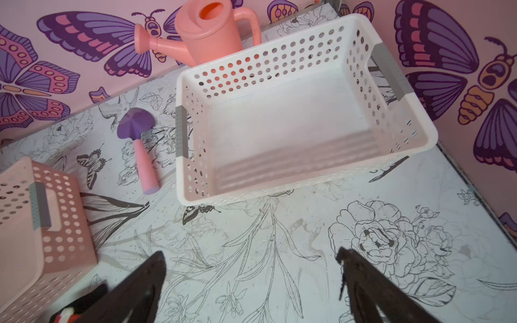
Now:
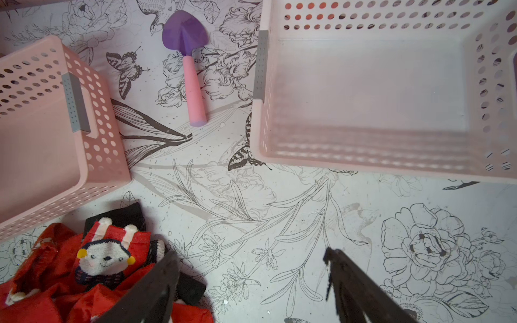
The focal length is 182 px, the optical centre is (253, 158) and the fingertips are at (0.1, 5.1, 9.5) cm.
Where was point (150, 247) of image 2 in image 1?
out of view
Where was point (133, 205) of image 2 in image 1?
[99, 287]
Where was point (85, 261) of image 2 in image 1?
out of view
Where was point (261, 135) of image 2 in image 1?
[187, 184]
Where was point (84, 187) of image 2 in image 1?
[43, 280]
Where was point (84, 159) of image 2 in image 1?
[41, 252]
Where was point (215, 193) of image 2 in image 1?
[174, 251]
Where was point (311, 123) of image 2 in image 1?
[245, 160]
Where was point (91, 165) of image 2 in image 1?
[50, 256]
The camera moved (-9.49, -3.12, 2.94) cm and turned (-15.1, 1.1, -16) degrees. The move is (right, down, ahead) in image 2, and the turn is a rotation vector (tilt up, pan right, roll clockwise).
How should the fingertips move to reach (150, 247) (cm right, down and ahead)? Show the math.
In image 1: out of view, so can't triangulate
Depth by eye: about 26.2 cm
Right of the camera: about -14.9 cm
Down from the camera: about 12.1 cm
From the fingertips = (right, down, depth) - fingertips = (-14.9, 12.1, 26.2) - (0.1, 5.1, 9.5) = (-15.0, 7.0, 16.7) cm
If I closed now, would that point be between the fingertips? no
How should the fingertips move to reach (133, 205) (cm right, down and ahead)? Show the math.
In image 1: (99, 287)
Lens distortion: small
With the camera's turn undone = (99, 287) rotated by (15.1, -1.1, 16) degrees = (89, 186)
Shift in x = 89 - 133 = -44 px
Pixels from centre = 89 - 253 = -164 px
Depth = (focal length * move right - pixels from centre * move ahead) / shift = (182 * (-9.49) - (-164) * 2.94) / (-44) = (-1727.18 - (-482.16)) / (-44) = -1245.02 / (-44) = 28.3 cm
Right of the camera: about -18.6 cm
Down from the camera: about 6.9 cm
From the fingertips = (right, down, depth) - fingertips = (-18.6, 6.9, 28.3) - (0.1, 5.1, 9.5) = (-18.7, 1.8, 18.8) cm
If I closed now, would that point be between the fingertips? no
